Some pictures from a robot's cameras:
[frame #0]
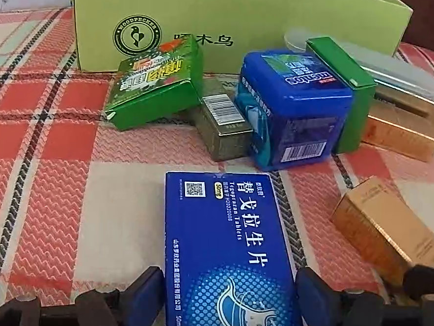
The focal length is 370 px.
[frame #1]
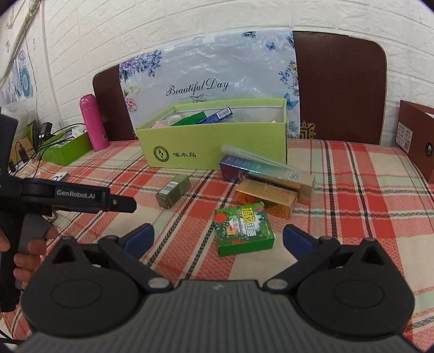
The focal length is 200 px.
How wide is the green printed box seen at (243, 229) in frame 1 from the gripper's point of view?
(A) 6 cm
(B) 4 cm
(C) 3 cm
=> A
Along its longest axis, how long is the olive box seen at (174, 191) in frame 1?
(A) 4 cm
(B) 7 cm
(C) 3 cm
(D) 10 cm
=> B
